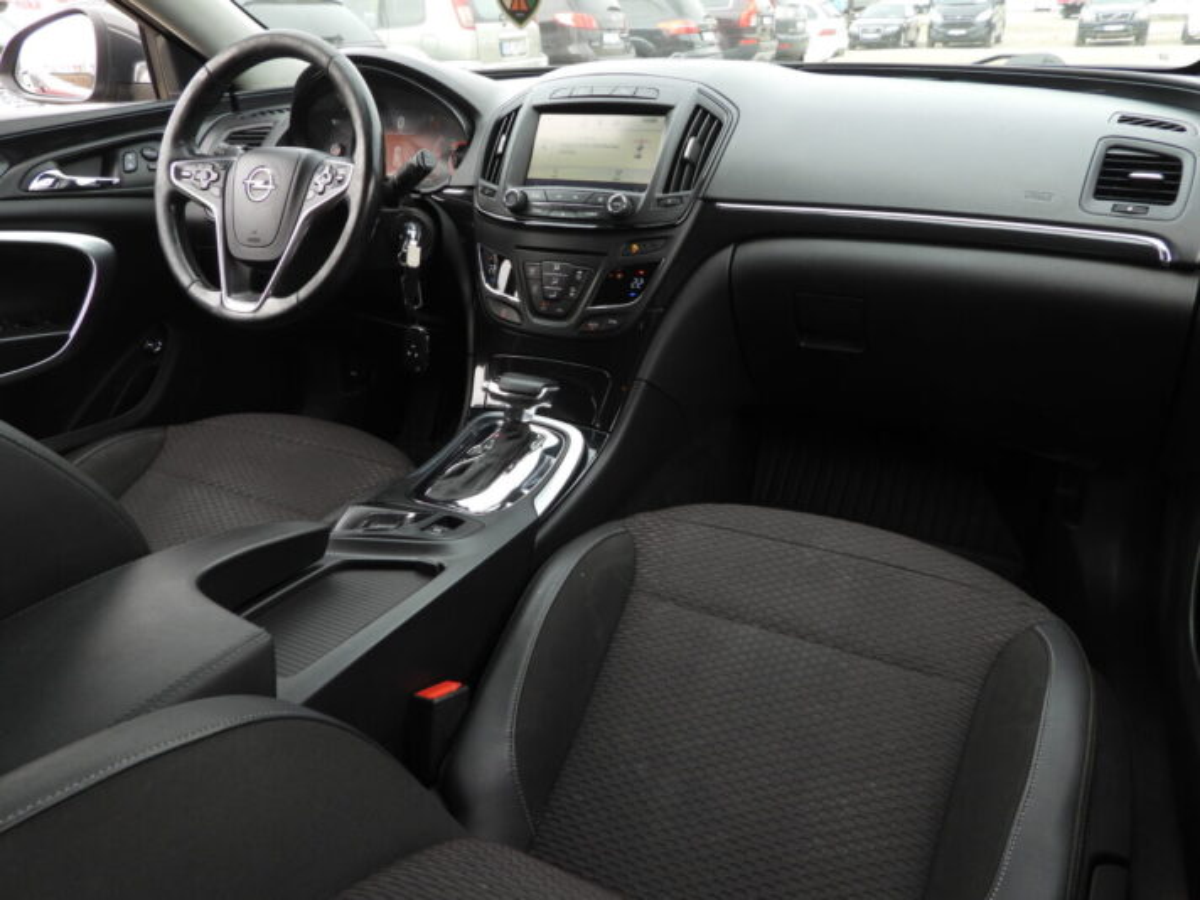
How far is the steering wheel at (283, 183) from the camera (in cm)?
111.1
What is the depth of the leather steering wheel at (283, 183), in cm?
111.1
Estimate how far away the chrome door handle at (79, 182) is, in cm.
120.9
